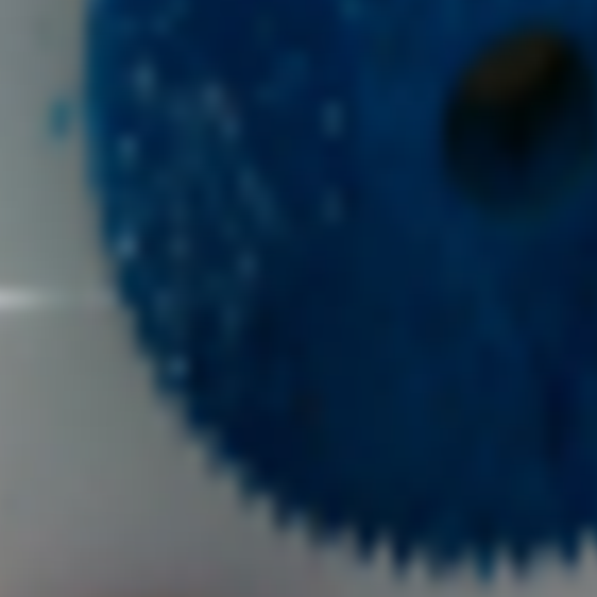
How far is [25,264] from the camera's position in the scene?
0.290 meters

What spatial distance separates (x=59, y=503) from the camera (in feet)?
1.028

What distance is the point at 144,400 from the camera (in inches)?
11.94

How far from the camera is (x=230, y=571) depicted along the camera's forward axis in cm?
32.1

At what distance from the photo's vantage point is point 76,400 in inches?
11.91

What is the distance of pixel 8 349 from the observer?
0.298 metres

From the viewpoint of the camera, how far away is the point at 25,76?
0.899ft
